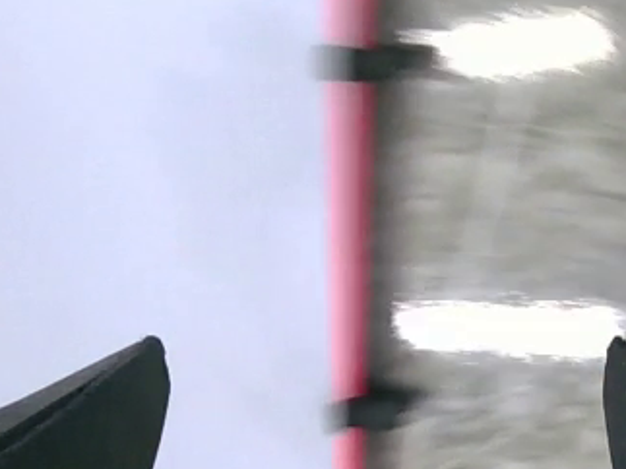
The surface at (33, 86) lies at roughly 32.6 cm from the camera.
The surface at (539, 37) appears at a camera distance of 28.4 cm.
The depth of the surface at (440, 398) is 33.7 cm.
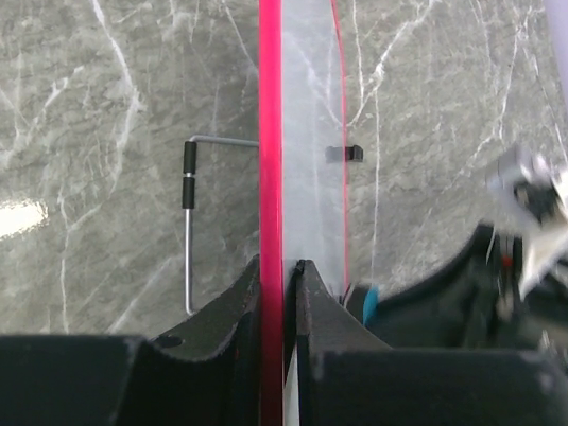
The surface at (366, 340) lies at roughly 7.8 cm from the camera.
The surface at (270, 33) appears at a camera distance of 11.6 cm.
The depth of the surface at (567, 290) is 24.6 cm.
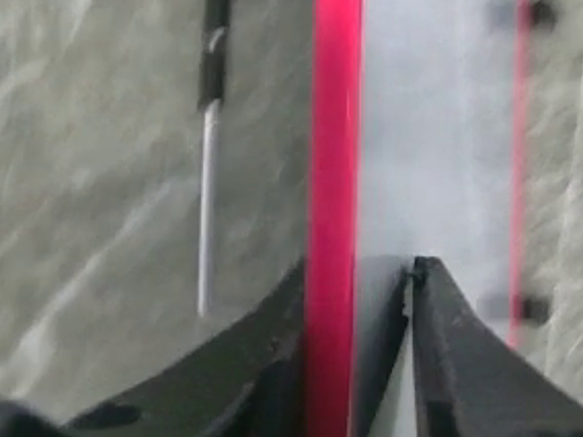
The surface at (557, 15) lies at roughly 41.3 cm from the camera.
The surface at (13, 280) appears at a camera distance of 32.9 cm.
The depth of the surface at (555, 417) is 7.8 cm.
